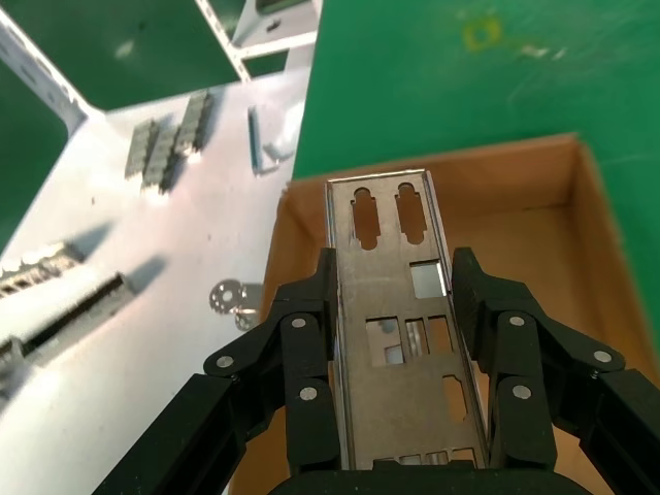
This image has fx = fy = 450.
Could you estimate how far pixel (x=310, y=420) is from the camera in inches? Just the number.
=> 3.5
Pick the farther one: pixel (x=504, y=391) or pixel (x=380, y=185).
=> pixel (x=380, y=185)
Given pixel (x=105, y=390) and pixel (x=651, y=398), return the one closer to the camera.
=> pixel (x=651, y=398)
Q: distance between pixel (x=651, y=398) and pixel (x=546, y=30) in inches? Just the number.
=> 17.5
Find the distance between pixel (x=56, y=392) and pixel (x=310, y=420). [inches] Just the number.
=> 17.6
